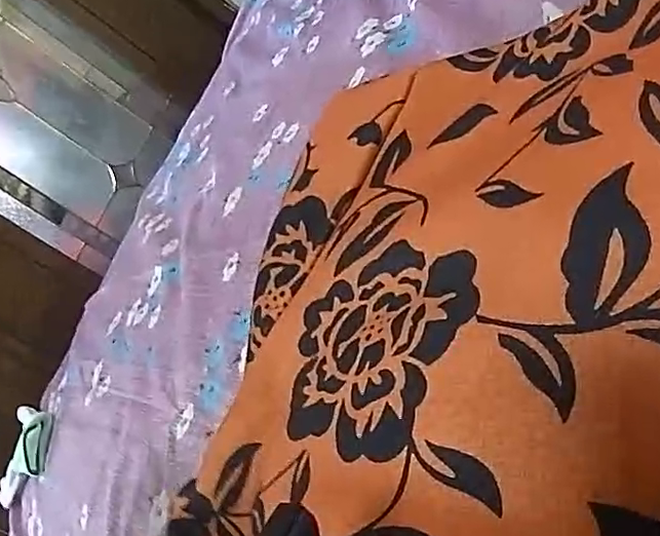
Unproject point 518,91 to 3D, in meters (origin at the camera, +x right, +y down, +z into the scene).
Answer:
(0.060, -0.060, 0.199)

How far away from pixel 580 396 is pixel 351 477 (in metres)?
0.070

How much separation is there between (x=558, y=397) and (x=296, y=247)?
0.486ft

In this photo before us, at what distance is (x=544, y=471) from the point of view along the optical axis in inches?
4.61

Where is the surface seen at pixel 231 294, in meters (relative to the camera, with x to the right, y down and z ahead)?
(-0.062, 0.015, 0.391)

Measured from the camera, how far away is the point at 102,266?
3.559ft

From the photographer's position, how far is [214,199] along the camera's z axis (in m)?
0.532

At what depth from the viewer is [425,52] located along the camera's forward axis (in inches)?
14.89

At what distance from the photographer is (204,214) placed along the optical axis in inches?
20.81

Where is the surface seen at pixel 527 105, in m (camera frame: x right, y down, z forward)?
(0.060, -0.053, 0.189)

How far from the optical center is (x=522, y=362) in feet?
0.440

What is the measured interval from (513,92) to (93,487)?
384 mm

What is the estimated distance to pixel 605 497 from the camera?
105 mm

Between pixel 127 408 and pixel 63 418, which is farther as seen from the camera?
pixel 63 418

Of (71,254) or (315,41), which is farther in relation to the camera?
(71,254)

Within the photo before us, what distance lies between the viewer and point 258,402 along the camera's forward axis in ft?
0.738

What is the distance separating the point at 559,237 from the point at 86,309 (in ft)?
2.144

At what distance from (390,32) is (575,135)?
1.020ft

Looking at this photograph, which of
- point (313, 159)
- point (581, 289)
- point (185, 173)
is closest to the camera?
point (581, 289)

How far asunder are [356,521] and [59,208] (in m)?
1.048

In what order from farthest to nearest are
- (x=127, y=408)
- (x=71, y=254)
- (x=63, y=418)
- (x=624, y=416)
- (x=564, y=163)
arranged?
(x=71, y=254) > (x=63, y=418) > (x=127, y=408) > (x=564, y=163) > (x=624, y=416)

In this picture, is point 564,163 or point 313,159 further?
point 313,159

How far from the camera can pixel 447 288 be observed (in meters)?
0.169
